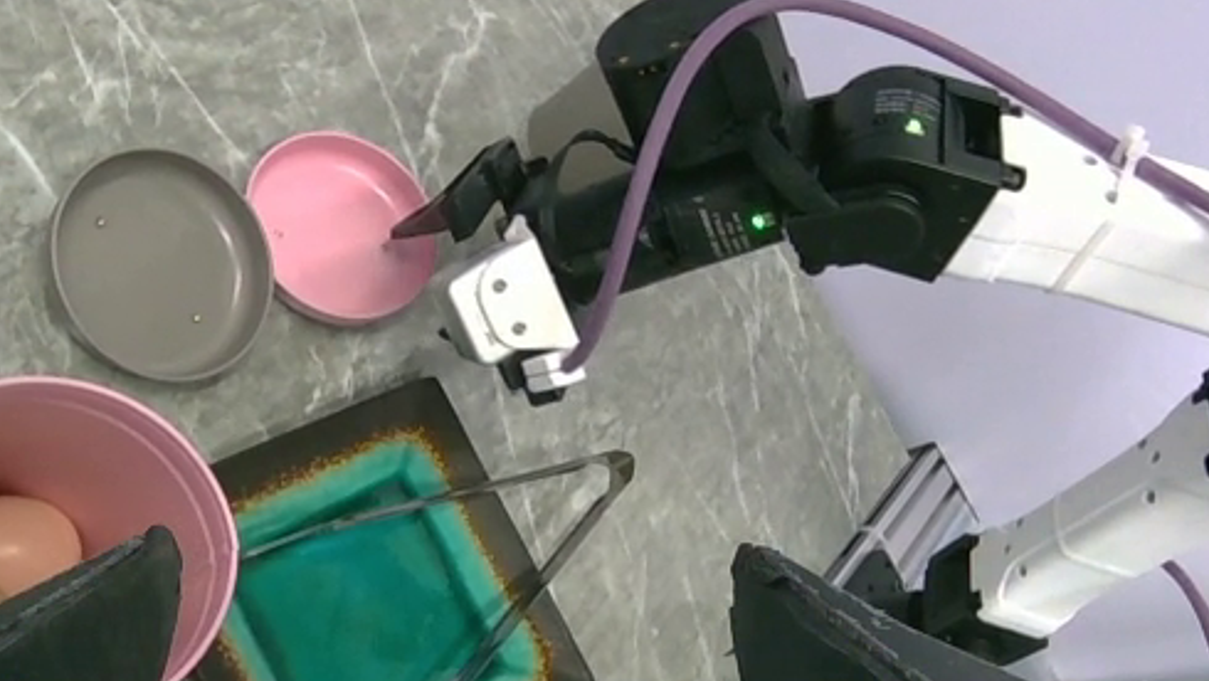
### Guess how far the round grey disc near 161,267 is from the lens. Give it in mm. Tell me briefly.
The round grey disc near 161,267 has a depth from the camera of 487 mm.

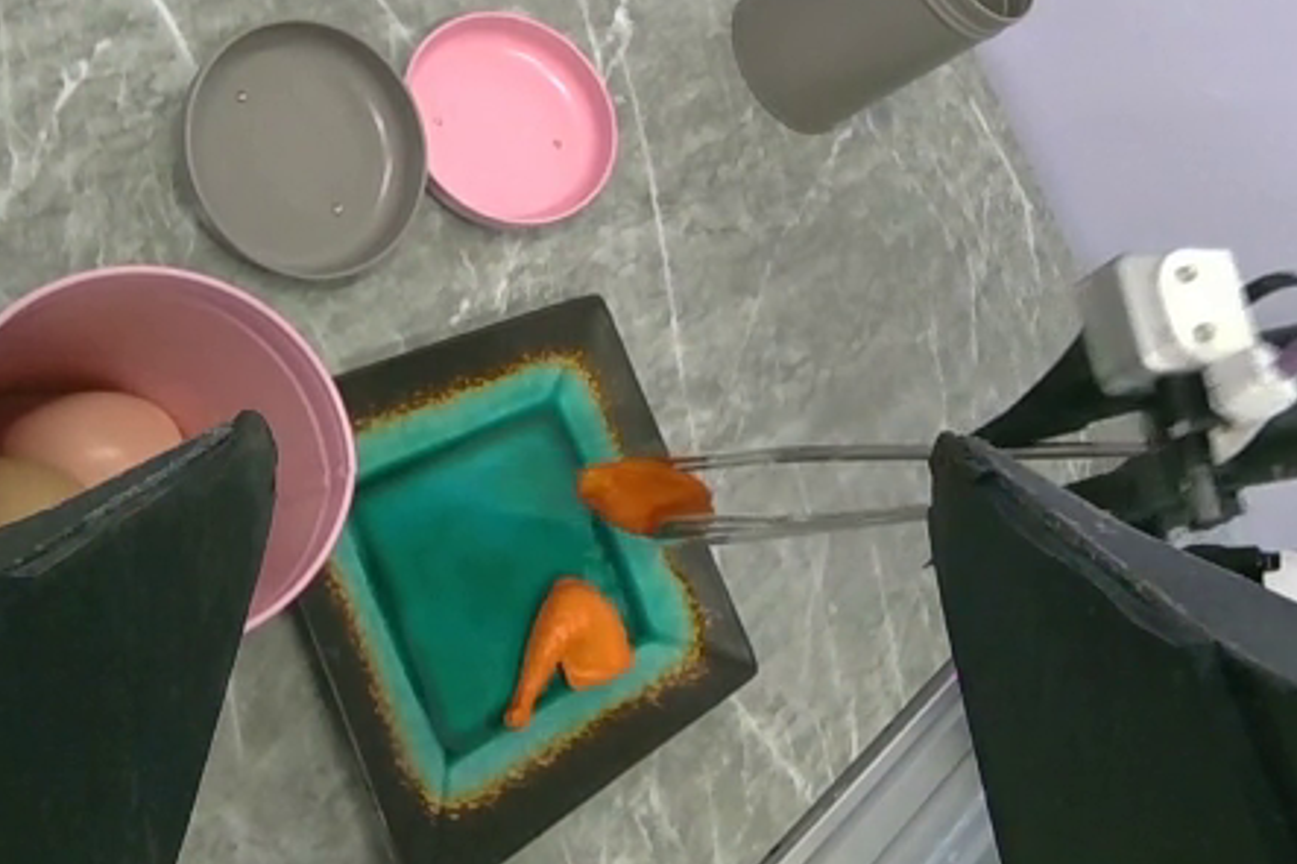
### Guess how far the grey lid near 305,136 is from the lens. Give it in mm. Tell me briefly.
The grey lid near 305,136 has a depth from the camera of 511 mm.

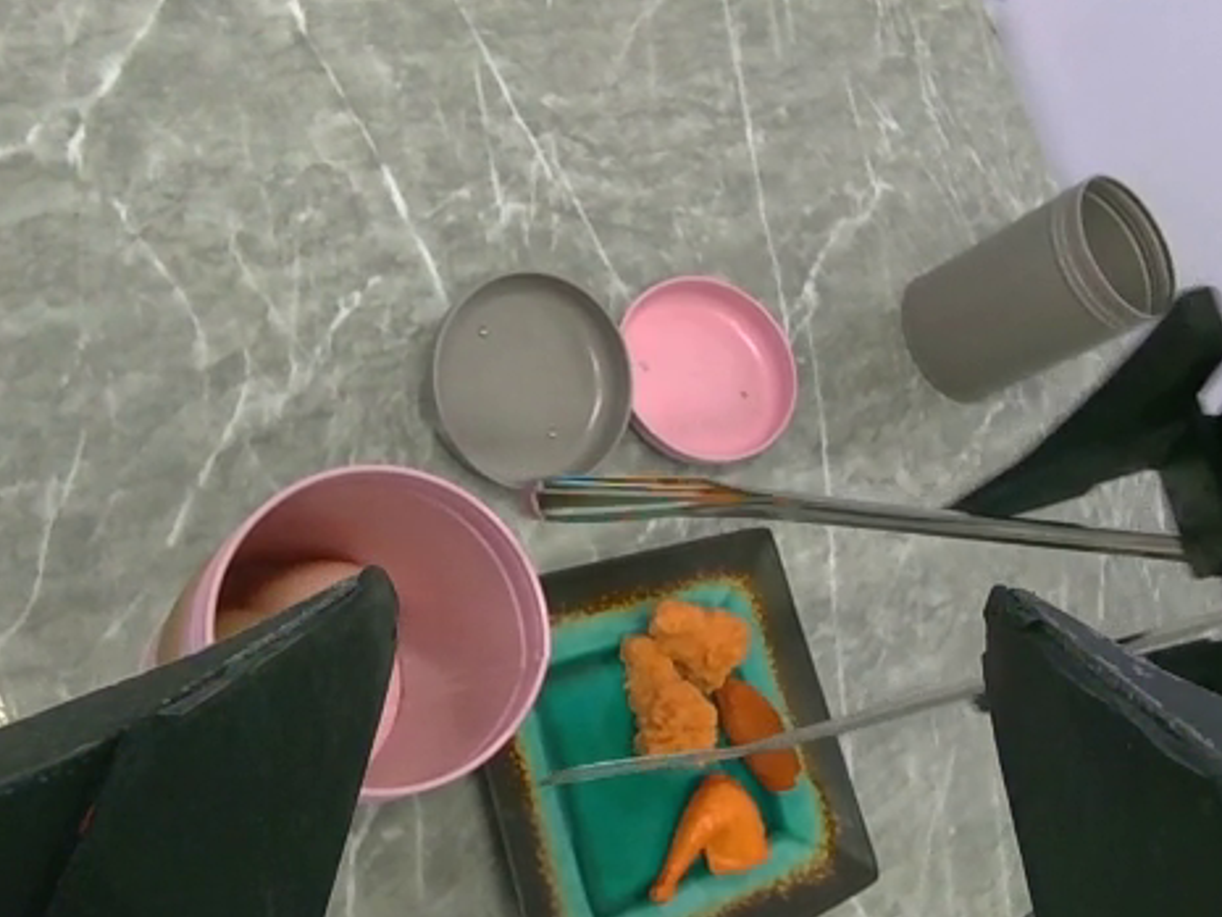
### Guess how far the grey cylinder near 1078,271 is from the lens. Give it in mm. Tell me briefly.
The grey cylinder near 1078,271 has a depth from the camera of 632 mm.

